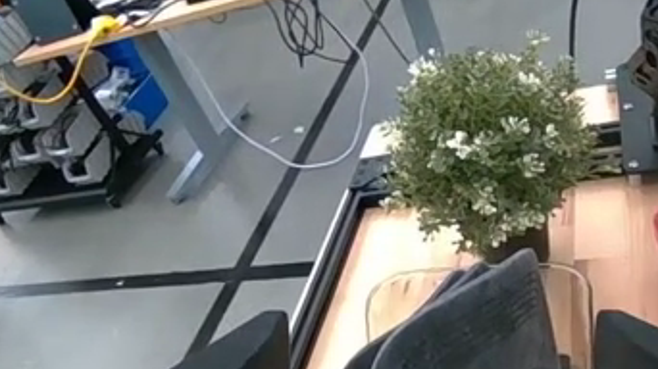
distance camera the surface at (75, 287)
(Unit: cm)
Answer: 277 centimetres.
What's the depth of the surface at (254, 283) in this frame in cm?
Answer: 230 centimetres.
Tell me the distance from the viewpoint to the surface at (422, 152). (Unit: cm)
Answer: 50 centimetres.
